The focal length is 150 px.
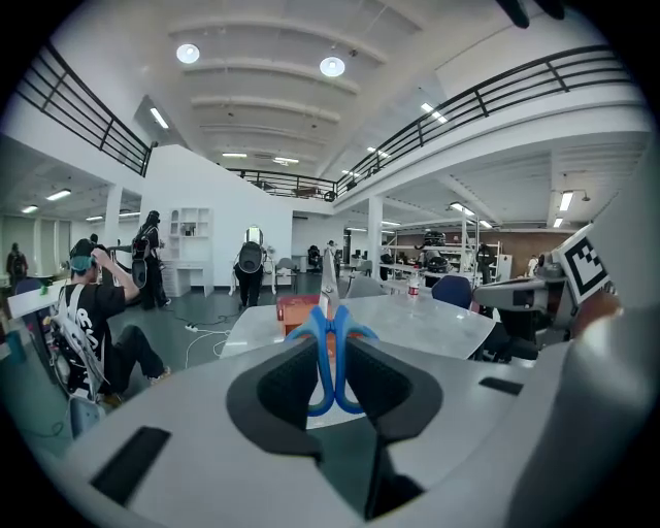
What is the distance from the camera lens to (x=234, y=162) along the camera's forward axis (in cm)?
558.2

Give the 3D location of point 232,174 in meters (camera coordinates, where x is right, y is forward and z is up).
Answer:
(-2.250, 2.965, 2.038)

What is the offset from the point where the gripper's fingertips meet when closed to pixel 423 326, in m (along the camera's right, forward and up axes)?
(0.397, 0.483, -0.224)

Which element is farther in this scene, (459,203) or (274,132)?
(274,132)

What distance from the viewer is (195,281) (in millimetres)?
2895

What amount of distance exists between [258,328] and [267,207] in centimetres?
347.7

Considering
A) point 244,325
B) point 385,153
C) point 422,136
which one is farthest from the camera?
point 385,153

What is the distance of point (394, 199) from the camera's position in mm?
4178

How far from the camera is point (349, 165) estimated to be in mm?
6257

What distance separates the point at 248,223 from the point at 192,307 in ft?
6.88

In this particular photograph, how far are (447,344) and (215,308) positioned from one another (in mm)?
2992

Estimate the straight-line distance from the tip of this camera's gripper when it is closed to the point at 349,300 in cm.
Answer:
85.8

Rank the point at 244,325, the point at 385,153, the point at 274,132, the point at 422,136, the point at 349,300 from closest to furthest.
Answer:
the point at 244,325
the point at 349,300
the point at 422,136
the point at 385,153
the point at 274,132

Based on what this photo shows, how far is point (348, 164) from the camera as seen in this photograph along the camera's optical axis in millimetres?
6238

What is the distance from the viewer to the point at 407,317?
0.70 metres

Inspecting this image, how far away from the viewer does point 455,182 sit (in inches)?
96.91

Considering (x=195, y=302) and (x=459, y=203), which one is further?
(x=459, y=203)

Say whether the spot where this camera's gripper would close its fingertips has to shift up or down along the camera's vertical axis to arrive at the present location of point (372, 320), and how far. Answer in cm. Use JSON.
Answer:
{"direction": "down", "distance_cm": 20.8}

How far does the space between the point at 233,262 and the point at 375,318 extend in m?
3.50

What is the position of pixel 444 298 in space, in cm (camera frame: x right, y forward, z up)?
(120.9, 140.4, -37.6)

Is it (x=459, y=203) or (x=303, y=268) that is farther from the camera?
(x=303, y=268)

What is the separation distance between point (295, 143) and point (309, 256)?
5071 millimetres

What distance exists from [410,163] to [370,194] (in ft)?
4.37

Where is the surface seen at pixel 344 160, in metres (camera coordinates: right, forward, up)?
(0.643, 6.065, 4.488)

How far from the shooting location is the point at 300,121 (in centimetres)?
458.1

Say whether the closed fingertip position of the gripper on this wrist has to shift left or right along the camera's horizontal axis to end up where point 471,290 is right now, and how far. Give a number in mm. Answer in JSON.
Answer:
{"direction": "right", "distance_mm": 1415}

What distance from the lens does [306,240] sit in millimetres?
5930
